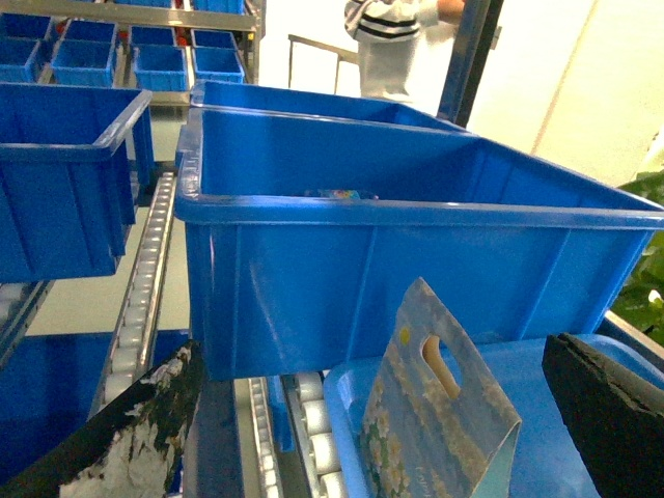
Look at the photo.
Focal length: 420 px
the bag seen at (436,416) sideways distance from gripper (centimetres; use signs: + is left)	-4.5
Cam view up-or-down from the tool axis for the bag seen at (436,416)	down
